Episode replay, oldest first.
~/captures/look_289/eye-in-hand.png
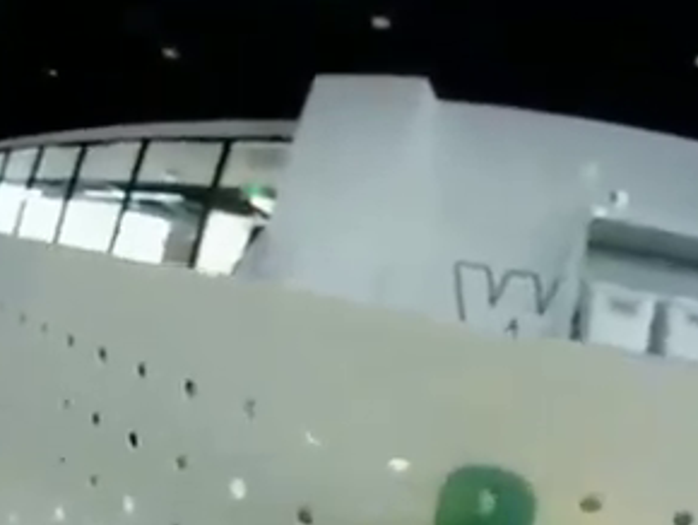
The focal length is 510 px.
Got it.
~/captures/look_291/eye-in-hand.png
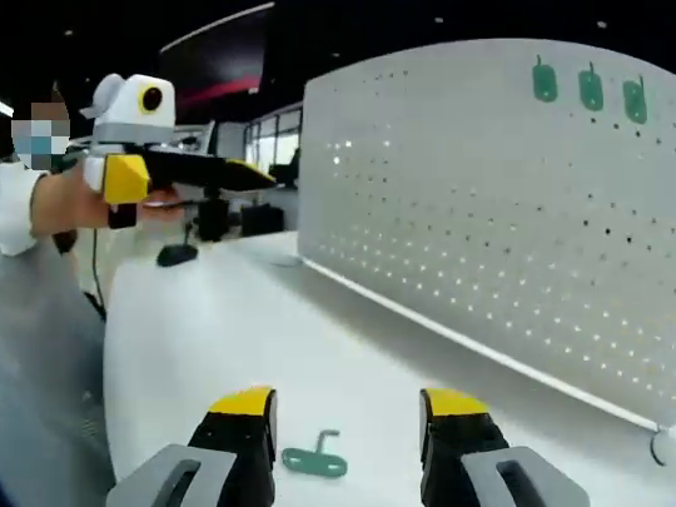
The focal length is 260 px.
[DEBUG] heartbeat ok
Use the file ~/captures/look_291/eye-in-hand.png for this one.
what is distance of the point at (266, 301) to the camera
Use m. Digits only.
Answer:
0.37
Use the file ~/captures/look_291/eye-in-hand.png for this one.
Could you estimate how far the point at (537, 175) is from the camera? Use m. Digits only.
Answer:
0.20
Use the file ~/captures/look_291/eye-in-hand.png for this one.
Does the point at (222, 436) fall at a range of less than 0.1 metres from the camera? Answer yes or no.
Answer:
Yes
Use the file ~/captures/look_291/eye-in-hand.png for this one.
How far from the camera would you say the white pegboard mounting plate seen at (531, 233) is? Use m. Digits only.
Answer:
0.21
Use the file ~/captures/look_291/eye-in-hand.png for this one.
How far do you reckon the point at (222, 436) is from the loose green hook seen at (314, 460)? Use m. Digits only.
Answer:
0.11
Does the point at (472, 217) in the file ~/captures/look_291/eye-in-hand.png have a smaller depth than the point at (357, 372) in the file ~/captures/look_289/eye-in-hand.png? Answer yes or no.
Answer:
No
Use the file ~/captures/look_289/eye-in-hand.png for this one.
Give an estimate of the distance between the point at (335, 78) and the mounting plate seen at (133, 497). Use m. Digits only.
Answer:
3.07
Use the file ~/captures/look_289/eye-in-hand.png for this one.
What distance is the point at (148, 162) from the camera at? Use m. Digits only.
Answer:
4.29
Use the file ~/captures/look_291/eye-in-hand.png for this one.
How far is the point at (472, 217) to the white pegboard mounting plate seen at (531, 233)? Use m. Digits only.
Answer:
0.07
